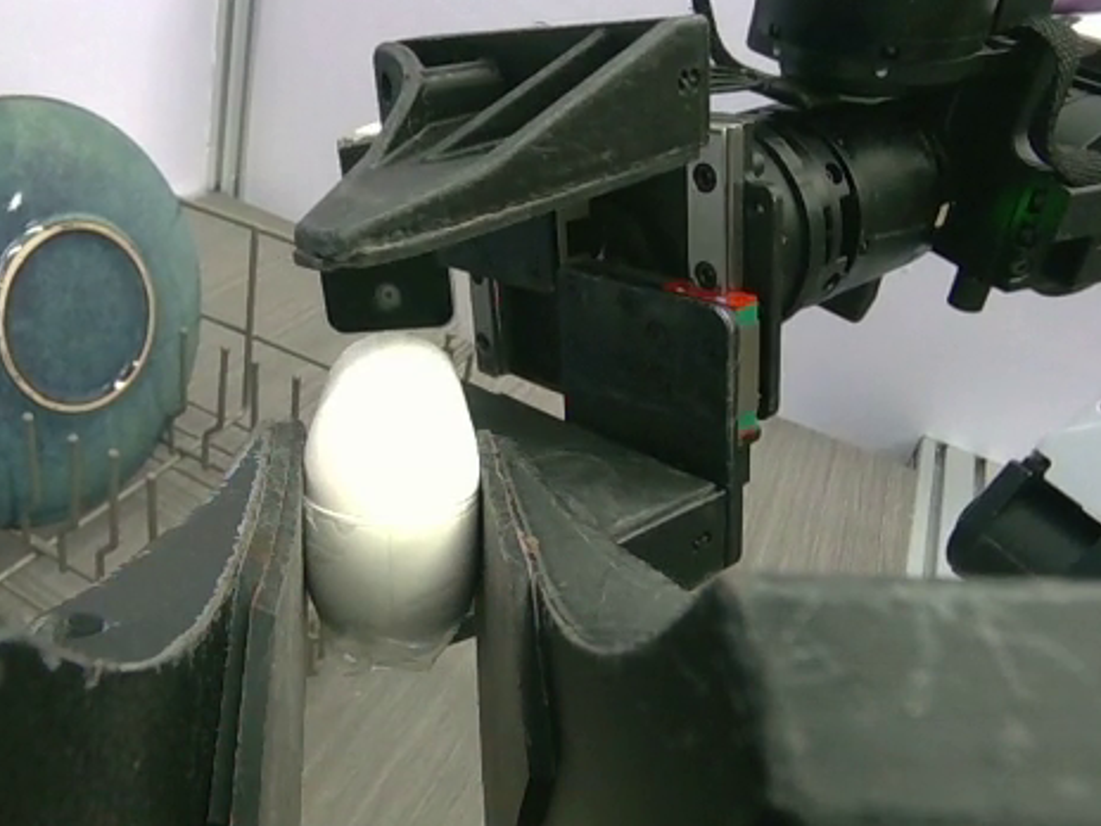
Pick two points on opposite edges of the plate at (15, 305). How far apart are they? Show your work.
True size ≈ 20.1 cm
Edge pixels: (11, 98), (11, 525)
Apparent size = 525 − 98 = 427 px
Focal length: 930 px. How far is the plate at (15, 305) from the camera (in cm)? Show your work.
Distance = focal length × true size ÷ apparent size = 930 × 20.1 ÷ 427 = 43.8 cm
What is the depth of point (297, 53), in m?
0.92
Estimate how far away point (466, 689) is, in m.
0.46
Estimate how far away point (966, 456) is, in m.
0.75
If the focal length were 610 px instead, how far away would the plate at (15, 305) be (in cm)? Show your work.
Distance = focal length × true size ÷ apparent size = 610 × 20.1 ÷ 427 = 28.7 cm
